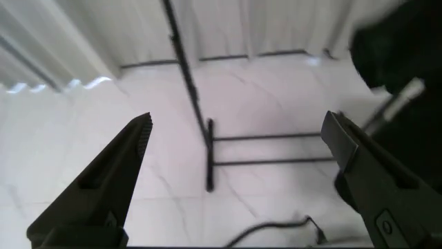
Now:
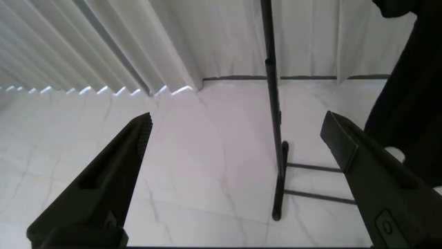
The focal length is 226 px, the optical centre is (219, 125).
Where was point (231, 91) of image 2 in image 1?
[152, 77]
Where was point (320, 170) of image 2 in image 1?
[243, 140]
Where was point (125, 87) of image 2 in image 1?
[24, 83]
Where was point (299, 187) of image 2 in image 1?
[227, 158]
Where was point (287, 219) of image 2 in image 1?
[220, 189]
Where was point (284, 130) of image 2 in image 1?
[208, 108]
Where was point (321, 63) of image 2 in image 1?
[234, 43]
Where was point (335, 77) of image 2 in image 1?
[247, 55]
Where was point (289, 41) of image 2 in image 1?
[201, 23]
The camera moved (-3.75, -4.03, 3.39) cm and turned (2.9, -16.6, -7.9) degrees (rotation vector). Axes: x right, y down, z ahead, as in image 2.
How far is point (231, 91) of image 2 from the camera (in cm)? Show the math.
In image 1: (152, 77)
Lens distortion: small
Corrected for the turn = (152, 77) rotated by (-2.9, 16.6, 7.9) degrees = (226, 87)
Disparity in x = 226 - 231 = -5 px, too small to triangulate
Depth by eye ~ 154.3 cm
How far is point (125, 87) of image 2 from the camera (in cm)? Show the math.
In image 1: (24, 83)
Lens distortion: small
Corrected for the turn = (24, 83) rotated by (-2.9, 16.6, 7.9) degrees = (124, 83)
Disparity in y = 83 - 87 = -4 px, too small to triangulate
Depth by eye ~ 175.8 cm
